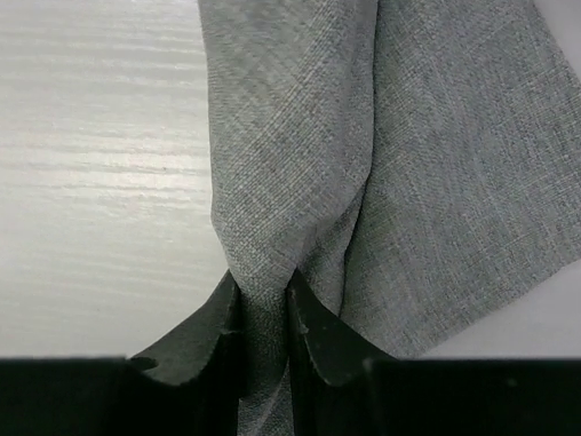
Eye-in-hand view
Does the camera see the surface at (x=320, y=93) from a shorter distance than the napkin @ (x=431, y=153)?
yes
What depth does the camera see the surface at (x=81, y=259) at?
0.160 m
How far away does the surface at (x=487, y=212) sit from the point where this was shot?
0.152 m
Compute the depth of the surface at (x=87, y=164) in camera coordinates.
0.152 m
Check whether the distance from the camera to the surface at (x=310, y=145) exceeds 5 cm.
yes
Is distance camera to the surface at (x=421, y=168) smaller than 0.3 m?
yes
